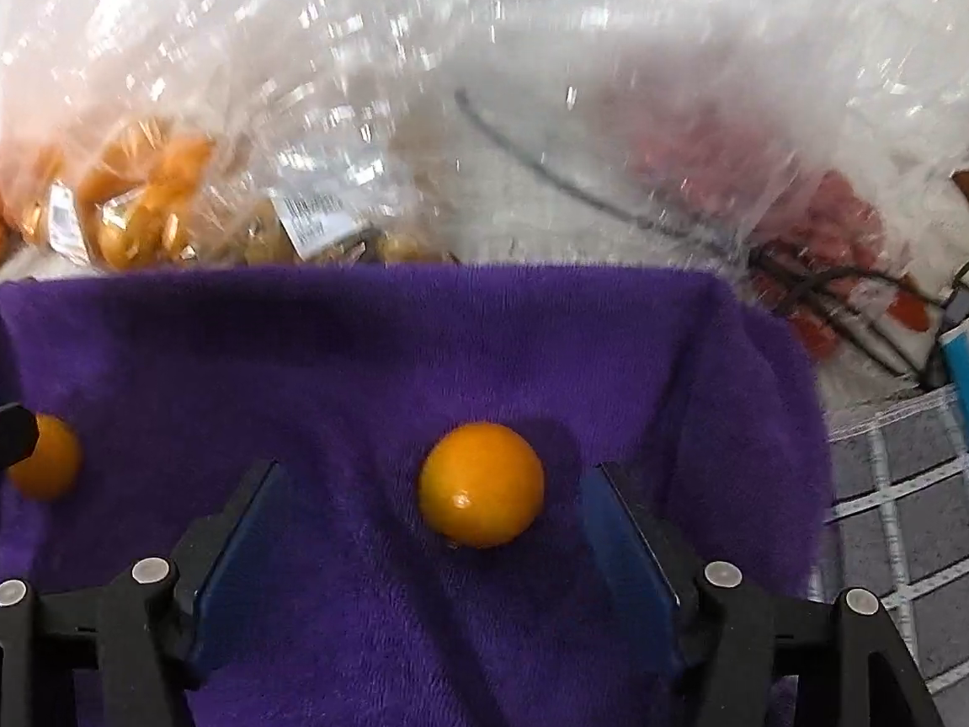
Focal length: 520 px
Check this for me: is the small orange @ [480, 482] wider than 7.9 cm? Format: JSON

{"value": false}

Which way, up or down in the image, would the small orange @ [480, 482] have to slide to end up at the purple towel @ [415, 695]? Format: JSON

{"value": "down"}

